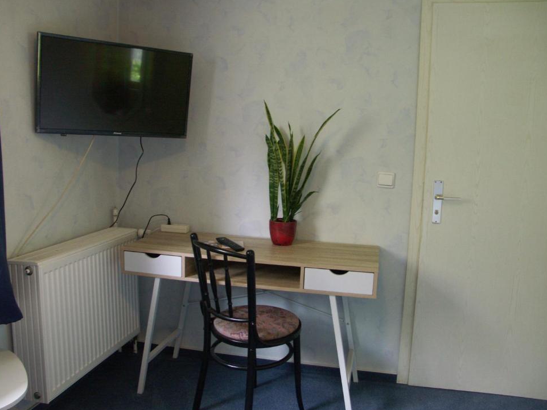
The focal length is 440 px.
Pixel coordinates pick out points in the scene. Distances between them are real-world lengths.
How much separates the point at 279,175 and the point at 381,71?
771 millimetres

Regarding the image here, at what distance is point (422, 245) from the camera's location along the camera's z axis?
2.40 meters

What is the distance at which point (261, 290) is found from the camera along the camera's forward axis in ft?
8.57

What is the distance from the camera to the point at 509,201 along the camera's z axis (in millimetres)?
2306

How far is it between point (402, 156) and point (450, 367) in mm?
1205

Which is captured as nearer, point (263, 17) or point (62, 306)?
point (62, 306)

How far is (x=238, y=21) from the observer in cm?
245

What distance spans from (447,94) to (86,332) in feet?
7.22

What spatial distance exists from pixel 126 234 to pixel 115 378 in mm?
805

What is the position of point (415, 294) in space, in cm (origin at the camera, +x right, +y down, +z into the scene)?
(78, 49, 246)

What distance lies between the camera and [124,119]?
7.40 ft

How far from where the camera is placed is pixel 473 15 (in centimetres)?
223

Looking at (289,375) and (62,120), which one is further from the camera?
(289,375)

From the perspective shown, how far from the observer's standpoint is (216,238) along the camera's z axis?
231 centimetres

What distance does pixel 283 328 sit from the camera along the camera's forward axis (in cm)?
204

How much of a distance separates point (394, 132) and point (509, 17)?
0.77 metres

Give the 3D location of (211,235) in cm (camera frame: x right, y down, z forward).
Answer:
(-36, 17, 256)

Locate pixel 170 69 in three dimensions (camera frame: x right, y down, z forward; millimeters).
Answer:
(-546, -717, 2356)

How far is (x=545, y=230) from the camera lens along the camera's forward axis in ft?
7.52

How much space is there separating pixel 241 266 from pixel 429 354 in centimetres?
116

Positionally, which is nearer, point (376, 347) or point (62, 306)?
point (62, 306)
